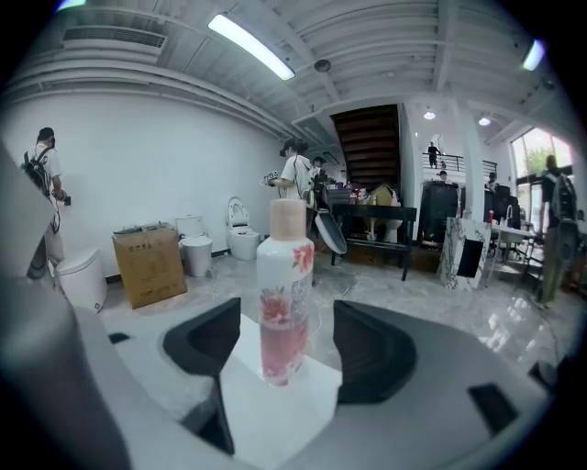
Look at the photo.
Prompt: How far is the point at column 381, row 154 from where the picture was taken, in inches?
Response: about 96.6 inches

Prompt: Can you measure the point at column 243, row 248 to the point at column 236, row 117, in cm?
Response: about 228.3 centimetres

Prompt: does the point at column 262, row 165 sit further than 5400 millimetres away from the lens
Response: no

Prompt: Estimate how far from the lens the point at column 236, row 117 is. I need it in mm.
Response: about 1919 millimetres

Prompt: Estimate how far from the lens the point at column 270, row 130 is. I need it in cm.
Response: about 235.9 centimetres

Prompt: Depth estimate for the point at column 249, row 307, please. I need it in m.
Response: about 1.042 metres

